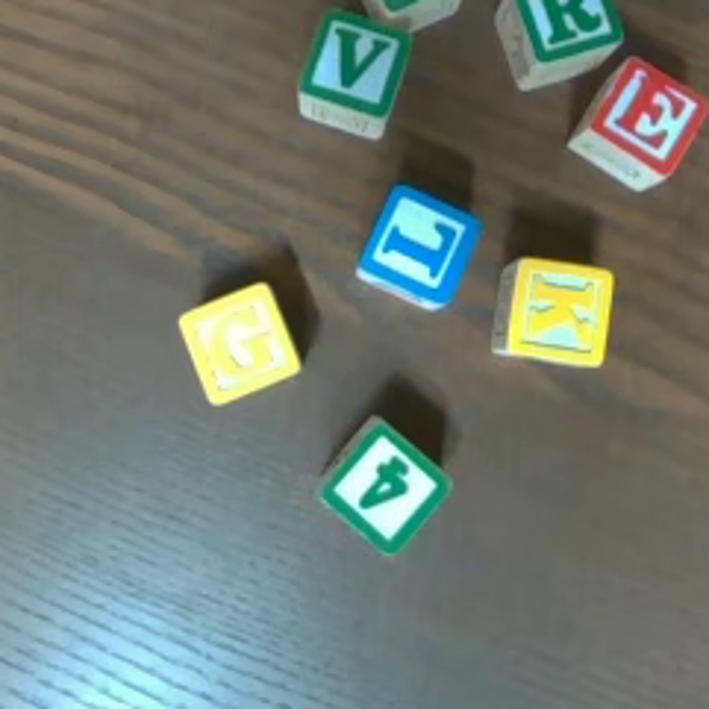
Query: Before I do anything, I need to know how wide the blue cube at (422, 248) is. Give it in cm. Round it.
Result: 3
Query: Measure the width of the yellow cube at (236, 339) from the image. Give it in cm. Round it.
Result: 3
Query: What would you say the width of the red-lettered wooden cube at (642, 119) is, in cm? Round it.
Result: 3
